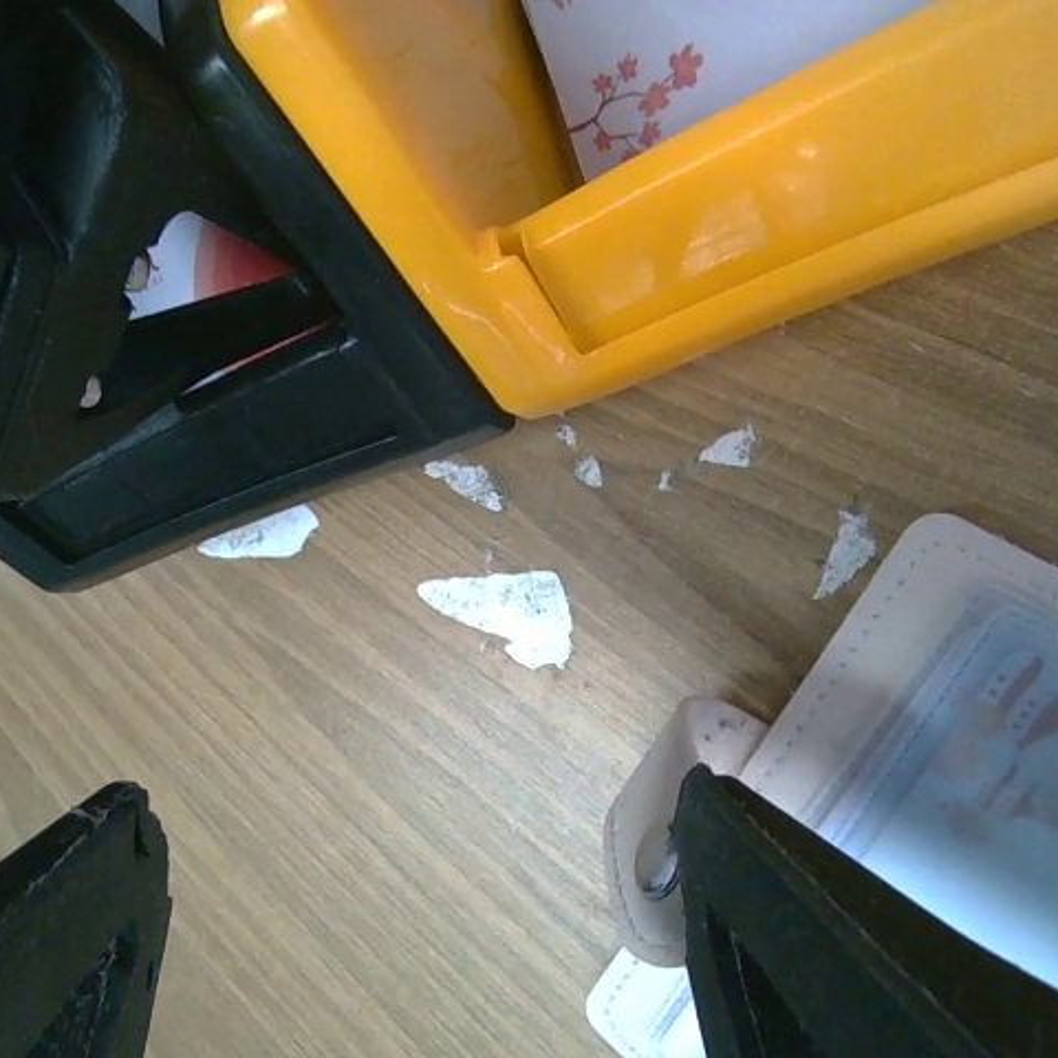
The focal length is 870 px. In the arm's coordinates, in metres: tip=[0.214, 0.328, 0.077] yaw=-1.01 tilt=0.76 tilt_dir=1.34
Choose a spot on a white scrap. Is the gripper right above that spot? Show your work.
White scrap: at (274, 538)
Spot straight below the gripper: (633, 737)
Error right in the picture ≈ -0.083 m
Error up in the picture ≈ 0.037 m
Picture right, in the arm's axes = (cos(yaw), sin(yaw)) = (cos(-1.01), sin(-1.01)) = (0.532, -0.847)
Picture up, in the arm's axes = (-sin(yaw), cos(yaw)) = (0.847, 0.532)
Move = error right · picture right + error up · picture up = -0.083 · (0.532, -0.847) + 0.037 · (0.847, 0.532) = (-0.013, 0.090) m
New position = tip + move = (0.214, 0.328) + (-0.013, 0.090) = (0.201, 0.418) m
Length of the move = √((-0.013)² + 0.090²) = 0.091 m
Lined up (within 0.02 m)? 0.091 ≥ 0.02, so no
